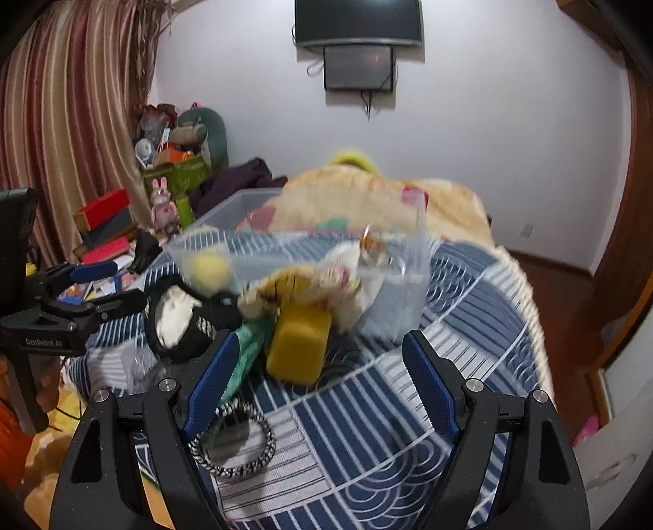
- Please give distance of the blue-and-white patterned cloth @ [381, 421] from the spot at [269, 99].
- Roughly 69.8 inches.
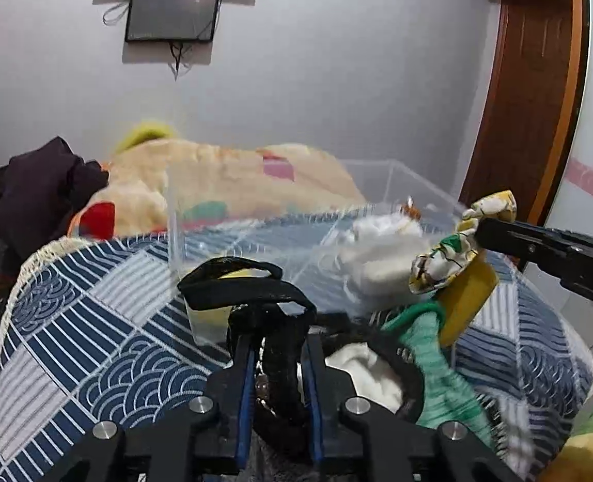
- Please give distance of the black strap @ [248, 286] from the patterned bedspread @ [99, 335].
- Roughly 6.2 inches.
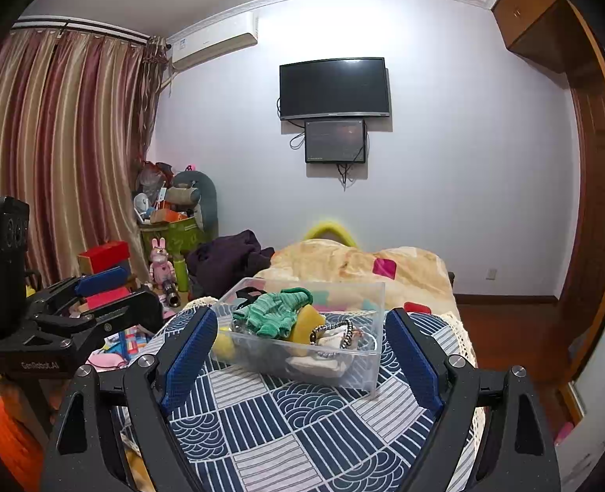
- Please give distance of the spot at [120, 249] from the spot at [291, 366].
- Roughly 46.8 inches.
